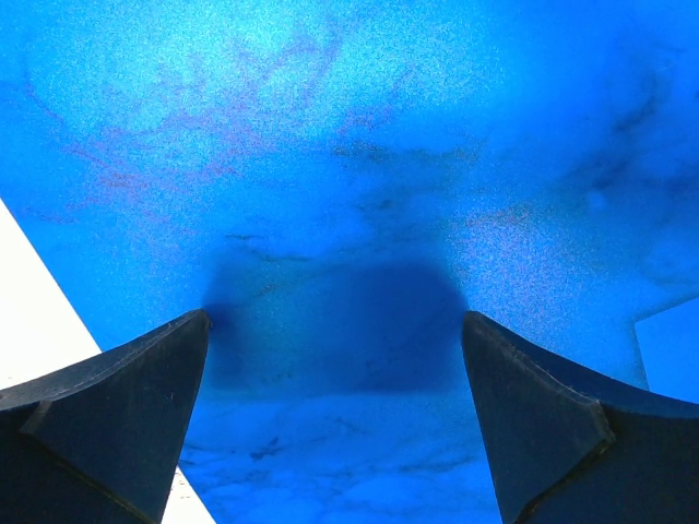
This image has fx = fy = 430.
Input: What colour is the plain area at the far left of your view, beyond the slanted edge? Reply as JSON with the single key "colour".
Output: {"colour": "white"}
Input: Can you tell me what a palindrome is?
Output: A palindrome is a word or phrase that reads the same forwards and backwards, such as "level".
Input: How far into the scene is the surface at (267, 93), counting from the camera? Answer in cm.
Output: about 13.1 cm
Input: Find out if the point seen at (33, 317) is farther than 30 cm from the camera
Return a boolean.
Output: false
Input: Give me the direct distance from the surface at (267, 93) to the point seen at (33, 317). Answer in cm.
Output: about 11.3 cm
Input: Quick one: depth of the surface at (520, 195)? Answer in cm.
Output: about 14.3 cm
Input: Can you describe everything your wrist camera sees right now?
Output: My two dark gripper jaws are open above a surface with a cloudy, marble-like pattern in bright blue, with some darker and purplish streaks. A plain white area lies past its slanted edge on the left, and part of a flat blue shape with straight edges shows at the right edge. I don't see anything held between my jaws.
